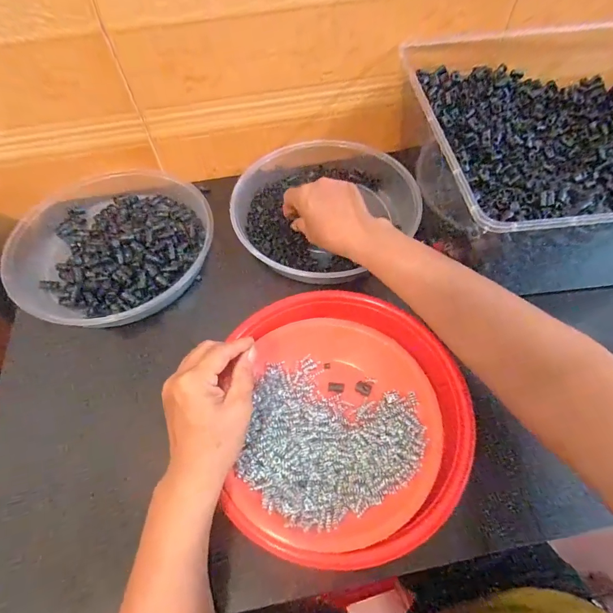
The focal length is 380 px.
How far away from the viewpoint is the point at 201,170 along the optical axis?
1.734 feet

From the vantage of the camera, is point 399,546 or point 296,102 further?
point 296,102

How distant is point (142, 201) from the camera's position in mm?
518

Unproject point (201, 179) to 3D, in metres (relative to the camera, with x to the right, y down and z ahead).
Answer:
(-0.148, -0.178, 0.535)

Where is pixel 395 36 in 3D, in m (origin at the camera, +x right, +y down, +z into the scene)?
(0.102, -0.313, 0.440)

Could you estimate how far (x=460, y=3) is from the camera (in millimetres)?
424

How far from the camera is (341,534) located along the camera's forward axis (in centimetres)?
29.3

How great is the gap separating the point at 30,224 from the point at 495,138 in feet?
1.905

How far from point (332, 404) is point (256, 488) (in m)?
0.101

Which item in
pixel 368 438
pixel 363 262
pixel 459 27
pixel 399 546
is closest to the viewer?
pixel 399 546

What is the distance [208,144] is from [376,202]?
240 millimetres

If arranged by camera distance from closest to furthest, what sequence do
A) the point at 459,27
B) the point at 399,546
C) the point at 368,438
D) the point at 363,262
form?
the point at 399,546
the point at 368,438
the point at 363,262
the point at 459,27

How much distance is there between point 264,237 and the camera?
1.544ft

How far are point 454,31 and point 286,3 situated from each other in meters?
0.199

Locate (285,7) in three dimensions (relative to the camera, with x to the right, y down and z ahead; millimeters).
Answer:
(-23, -328, 417)

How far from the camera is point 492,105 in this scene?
17.87 inches

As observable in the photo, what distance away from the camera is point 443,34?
0.449 metres

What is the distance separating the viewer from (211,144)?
513 millimetres

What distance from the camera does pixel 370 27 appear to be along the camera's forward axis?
1.414 ft

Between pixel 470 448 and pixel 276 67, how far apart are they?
464 millimetres

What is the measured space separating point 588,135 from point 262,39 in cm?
40.8

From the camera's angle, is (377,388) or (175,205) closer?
(377,388)

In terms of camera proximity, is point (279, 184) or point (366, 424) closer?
point (366, 424)
